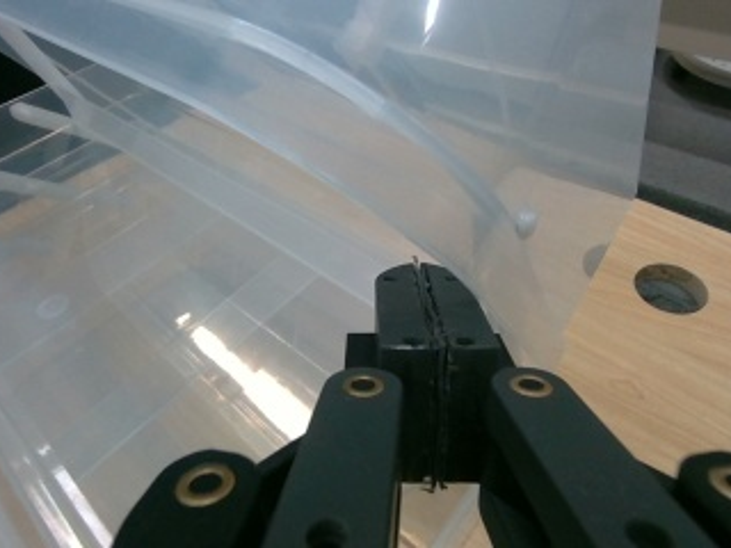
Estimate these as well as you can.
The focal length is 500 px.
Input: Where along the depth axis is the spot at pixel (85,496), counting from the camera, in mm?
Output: 305 mm
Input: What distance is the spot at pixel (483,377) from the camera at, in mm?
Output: 84 mm
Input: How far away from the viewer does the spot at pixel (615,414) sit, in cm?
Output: 30.2 cm
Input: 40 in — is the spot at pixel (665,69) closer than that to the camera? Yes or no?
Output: no
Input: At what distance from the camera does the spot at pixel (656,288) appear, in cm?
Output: 36.6 cm
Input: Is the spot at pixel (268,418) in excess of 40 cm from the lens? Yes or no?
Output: no
